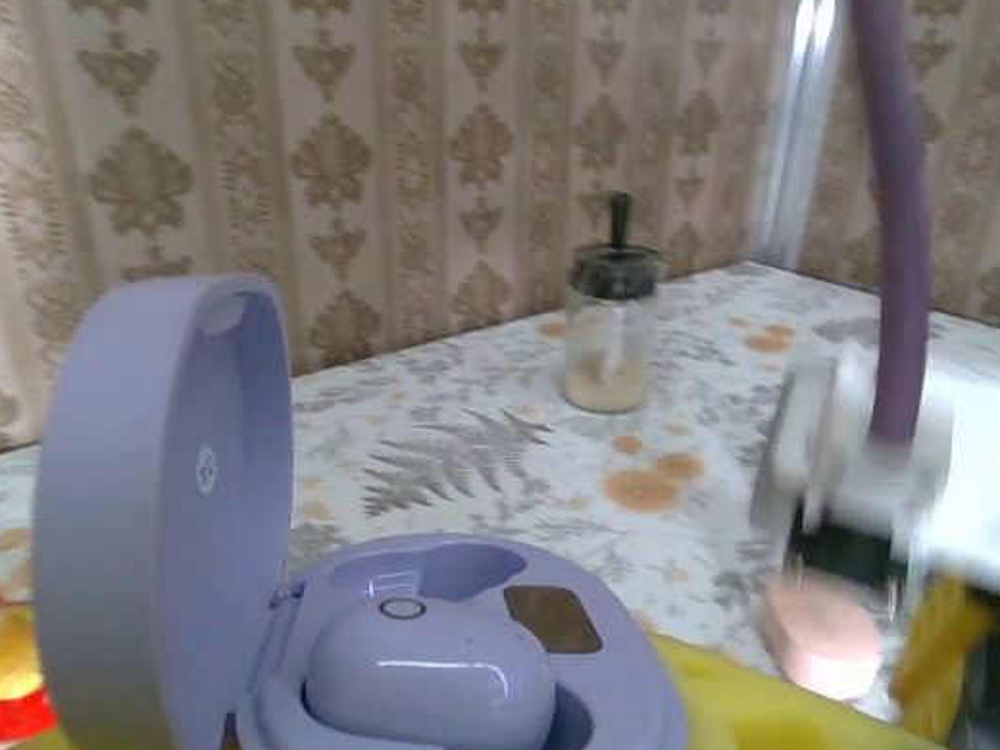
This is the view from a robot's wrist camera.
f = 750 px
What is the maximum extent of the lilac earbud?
0.02 metres
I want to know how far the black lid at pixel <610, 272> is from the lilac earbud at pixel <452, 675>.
0.47 metres
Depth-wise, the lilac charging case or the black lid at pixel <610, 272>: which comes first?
the lilac charging case
